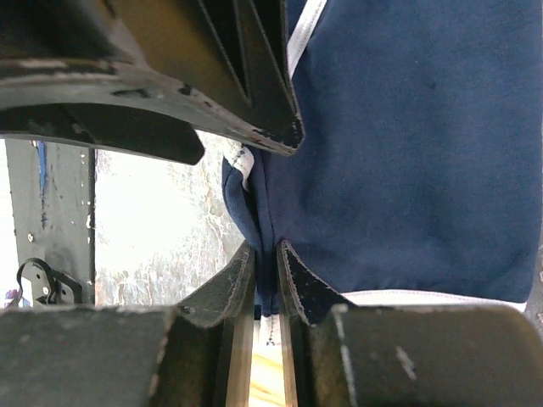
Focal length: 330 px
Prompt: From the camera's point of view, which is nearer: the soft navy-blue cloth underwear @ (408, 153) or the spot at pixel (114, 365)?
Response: spot at pixel (114, 365)

